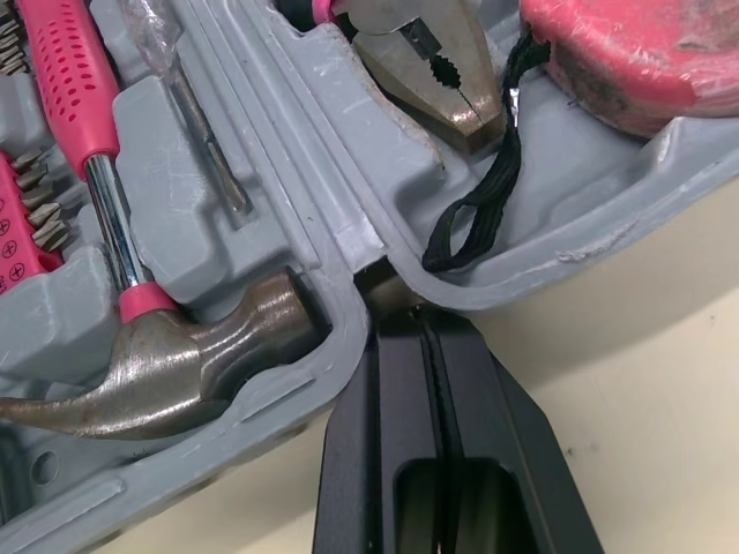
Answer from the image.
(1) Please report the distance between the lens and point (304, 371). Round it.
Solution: 9 centimetres
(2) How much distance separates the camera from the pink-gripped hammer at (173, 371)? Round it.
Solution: 9 centimetres
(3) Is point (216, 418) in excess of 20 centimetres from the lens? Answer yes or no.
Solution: no
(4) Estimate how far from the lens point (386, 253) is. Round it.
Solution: 9 centimetres
